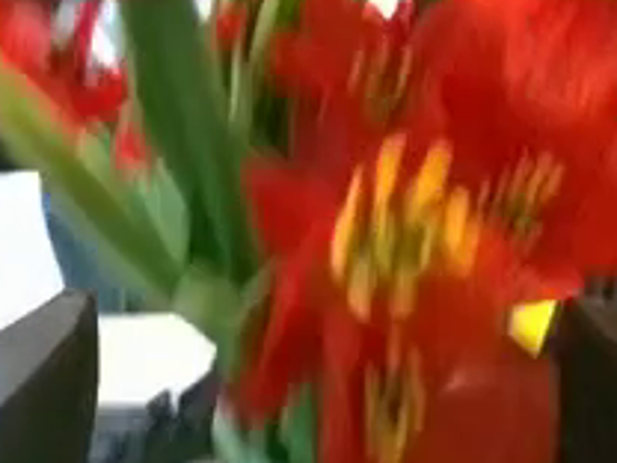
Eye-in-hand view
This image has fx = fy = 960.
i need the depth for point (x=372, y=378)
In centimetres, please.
9 centimetres
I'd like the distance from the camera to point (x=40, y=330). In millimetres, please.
90 millimetres
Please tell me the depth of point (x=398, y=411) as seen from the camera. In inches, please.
4 inches
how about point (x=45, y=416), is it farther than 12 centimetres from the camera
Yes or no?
no
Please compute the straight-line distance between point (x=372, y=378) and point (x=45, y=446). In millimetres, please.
31 millimetres
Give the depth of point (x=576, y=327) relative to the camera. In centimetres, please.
10 centimetres
